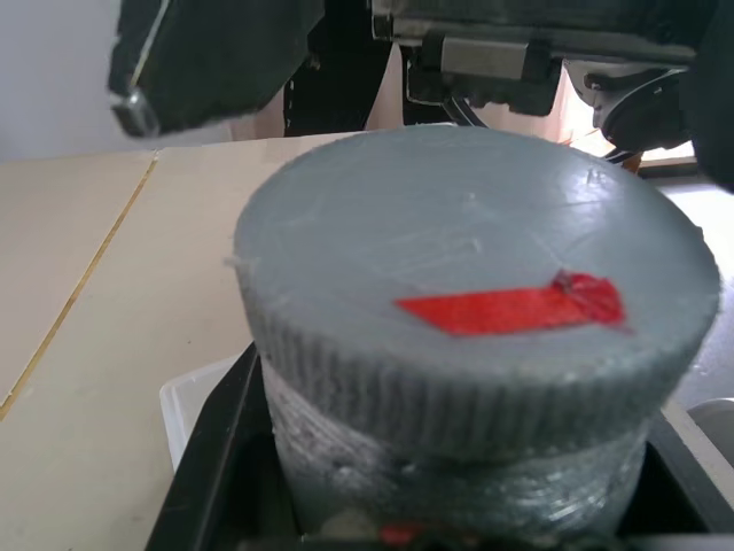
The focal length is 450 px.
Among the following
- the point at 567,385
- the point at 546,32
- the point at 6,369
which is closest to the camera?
the point at 567,385

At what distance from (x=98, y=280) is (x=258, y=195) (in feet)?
1.18

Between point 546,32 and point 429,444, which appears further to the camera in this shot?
point 546,32

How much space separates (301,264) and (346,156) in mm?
17

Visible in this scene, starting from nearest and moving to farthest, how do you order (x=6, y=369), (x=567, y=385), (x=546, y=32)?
(x=567, y=385) < (x=546, y=32) < (x=6, y=369)

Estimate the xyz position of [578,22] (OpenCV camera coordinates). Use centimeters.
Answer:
(3.4, -4.1, 7.1)

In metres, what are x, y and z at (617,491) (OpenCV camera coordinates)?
(0.034, 0.029, 0.060)

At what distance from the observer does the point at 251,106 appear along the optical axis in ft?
0.23

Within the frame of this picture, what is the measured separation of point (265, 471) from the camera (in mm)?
63

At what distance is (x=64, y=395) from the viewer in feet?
0.88

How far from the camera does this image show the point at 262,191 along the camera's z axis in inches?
2.46

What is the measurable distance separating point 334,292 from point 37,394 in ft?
0.99

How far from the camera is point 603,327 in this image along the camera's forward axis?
0.162 ft

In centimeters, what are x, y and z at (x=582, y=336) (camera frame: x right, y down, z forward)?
(2.3, 0.6, 4.9)

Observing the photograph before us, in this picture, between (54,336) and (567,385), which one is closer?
(567,385)

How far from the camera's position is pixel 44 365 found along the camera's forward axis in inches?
11.36

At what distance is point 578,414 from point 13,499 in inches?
10.87

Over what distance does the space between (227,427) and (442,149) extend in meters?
0.05

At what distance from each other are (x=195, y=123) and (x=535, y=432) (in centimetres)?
5.9

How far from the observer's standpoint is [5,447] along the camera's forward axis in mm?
241

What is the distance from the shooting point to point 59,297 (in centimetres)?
34.4

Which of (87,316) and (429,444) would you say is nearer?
(429,444)

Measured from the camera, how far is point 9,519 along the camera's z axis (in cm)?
21.1
